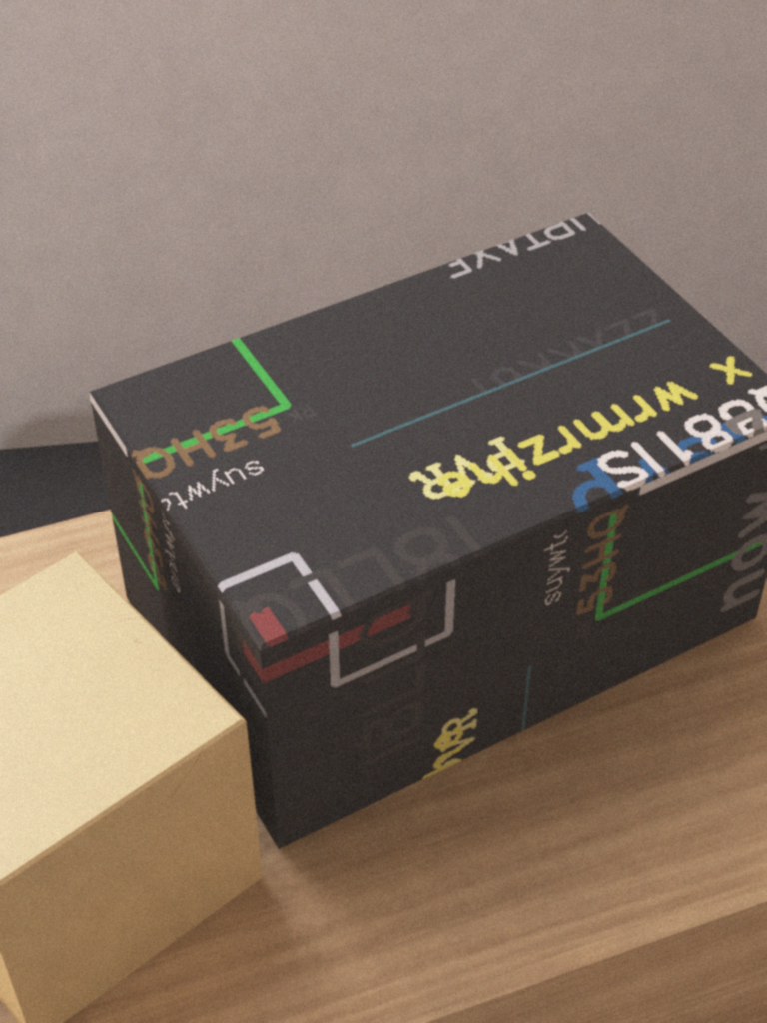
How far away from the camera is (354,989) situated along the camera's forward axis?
31.5 cm

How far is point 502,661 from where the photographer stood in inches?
13.09

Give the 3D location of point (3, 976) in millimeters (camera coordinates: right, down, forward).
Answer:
(-69, 85, 292)

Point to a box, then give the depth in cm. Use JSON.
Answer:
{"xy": [440, 511], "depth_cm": 31.0}

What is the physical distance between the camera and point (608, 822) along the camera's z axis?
34.1cm

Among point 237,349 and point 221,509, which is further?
point 237,349

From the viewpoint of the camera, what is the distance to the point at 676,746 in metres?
0.354

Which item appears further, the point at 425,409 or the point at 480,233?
the point at 480,233

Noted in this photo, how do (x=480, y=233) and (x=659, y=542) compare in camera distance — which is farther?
(x=480, y=233)

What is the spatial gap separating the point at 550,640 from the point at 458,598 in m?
0.036

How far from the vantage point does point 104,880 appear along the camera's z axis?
0.951 ft

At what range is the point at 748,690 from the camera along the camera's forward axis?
365 mm

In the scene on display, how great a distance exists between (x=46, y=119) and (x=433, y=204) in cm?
18.9

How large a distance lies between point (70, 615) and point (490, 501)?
0.276 ft

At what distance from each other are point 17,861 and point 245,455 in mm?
93

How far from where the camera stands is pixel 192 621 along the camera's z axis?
0.328 metres

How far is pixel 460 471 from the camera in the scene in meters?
0.318

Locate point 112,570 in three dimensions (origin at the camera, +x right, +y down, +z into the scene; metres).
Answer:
(-0.066, 0.014, 0.390)
